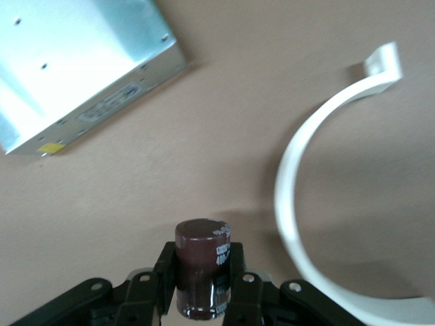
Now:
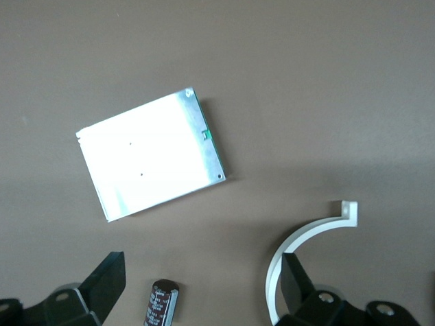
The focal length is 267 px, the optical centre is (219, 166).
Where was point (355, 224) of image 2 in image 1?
[397, 75]
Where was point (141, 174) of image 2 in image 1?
[42, 68]
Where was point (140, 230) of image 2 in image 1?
[75, 175]
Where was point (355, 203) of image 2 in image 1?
[392, 44]
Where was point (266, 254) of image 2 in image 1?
[269, 166]
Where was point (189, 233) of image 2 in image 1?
[148, 162]
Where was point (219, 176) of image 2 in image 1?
[164, 40]
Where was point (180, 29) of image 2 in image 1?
out of view
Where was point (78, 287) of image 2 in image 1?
on the gripper
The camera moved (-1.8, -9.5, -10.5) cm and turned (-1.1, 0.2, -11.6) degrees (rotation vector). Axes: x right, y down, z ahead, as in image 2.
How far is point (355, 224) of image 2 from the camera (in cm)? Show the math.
Match in image 1: (397, 75)
Lens distortion: small
Corrected for the turn = (397, 75) rotated by (1.1, -0.2, 11.6) degrees = (412, 107)
Disparity in y = 107 - 224 = -117 px
Pixels from centre = 107 - 166 = -59 px
Depth = (focal length × move down - pixels from centre × move ahead) / disparity = (267 × (-9.5) - (-59) × (-10.5)) / (-117) = (-2536.5 - 619.5) / (-117) = -3156 / (-117) = 27.0 cm
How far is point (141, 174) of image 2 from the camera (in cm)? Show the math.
Match in image 1: (42, 68)
Lens distortion: small
Corrected for the turn = (42, 68) rotated by (1.1, -0.2, 11.6) degrees = (63, 28)
Disparity in y = 28 - 174 = -146 px
Pixels from centre = 28 - 166 = -138 px
Depth = (focal length × move down - pixels from centre × move ahead) / disparity = (267 × (-9.5) - (-138) × (-10.5)) / (-146) = (-2536.5 - 1449) / (-146) = -3985.5 / (-146) = 27.3 cm
